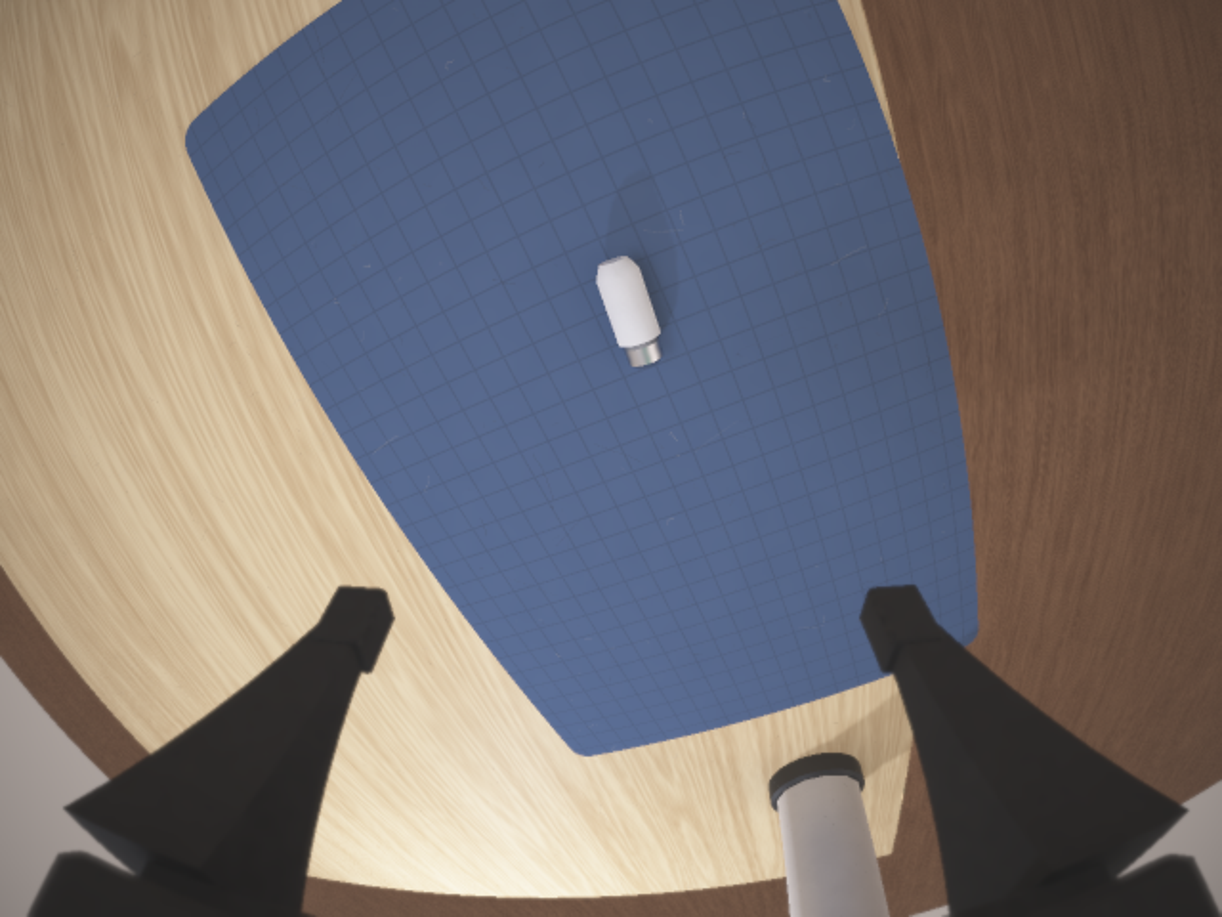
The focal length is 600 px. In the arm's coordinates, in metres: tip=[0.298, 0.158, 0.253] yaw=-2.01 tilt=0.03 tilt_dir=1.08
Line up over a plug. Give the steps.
Plug: at (631, 312)
Spot straight below the gripper: (639, 322)
Gap right in the picture ≈ -0.004 m
Gap up in the picture ≈ 0.005 m
Picture right, in the arm's axes = (cos(yaw), sin(yaw)) = (cos(-2.01), sin(-2.01)) = (-0.425, -0.905)
Picture up, in the arm's axes = (-sin(yaw), cos(yaw)) = (0.905, -0.425)
Move = gap right × picture right + gap up × picture up = -0.004 × (-0.425, -0.905) + 0.005 × (0.905, -0.425) = (0.006, 0.001) m
Goal = tip + move = (0.298, 0.158) + (0.006, 0.001) = (0.304, 0.159) m
Distance to move = √(0.006² + 0.001²) = 0.006 m
Lined up already (within 0.02 m)? 0.006 < 0.02, so yes
